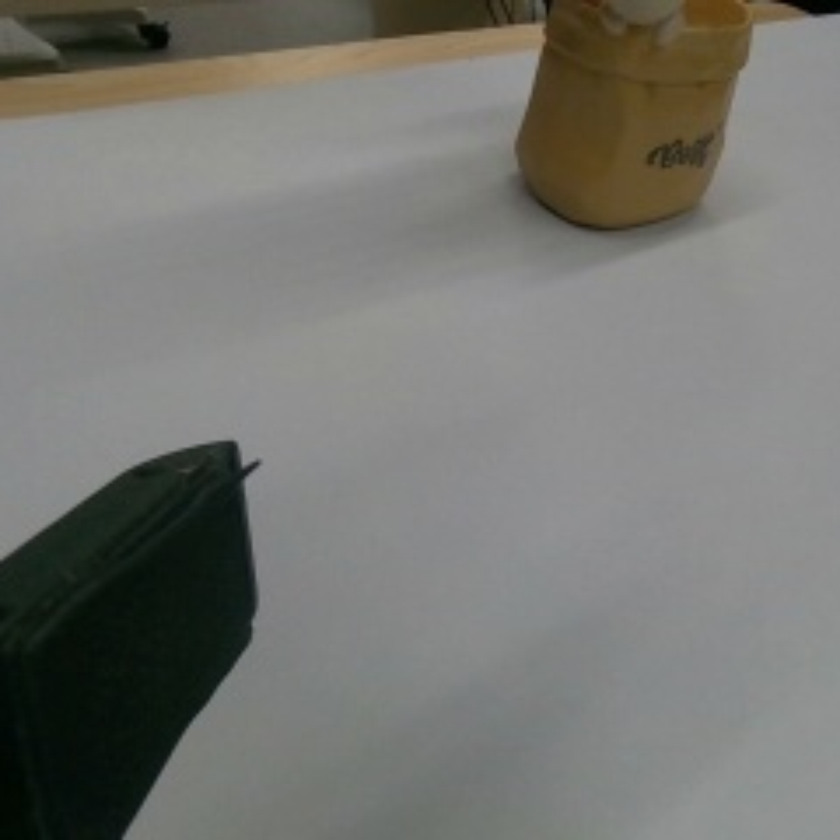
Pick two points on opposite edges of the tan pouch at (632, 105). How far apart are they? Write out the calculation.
Actual size ≈ 7.4 cm
Opposite edges: (536, 81), (722, 129)
Size in the image = √((722 - 536)² + (129 - 81)²) = 192 px
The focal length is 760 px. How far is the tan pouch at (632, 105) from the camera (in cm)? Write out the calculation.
Depth = focal length · actual size / size in the image = 760 · 7.4 / 192 = 29.3 cm
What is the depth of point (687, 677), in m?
0.169
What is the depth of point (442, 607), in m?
0.174
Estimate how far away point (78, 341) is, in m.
0.222
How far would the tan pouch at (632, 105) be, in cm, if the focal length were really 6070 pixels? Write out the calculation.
Depth = focal length · actual size / size in the image = 6070 · 7.4 / 192 = 233.9 cm
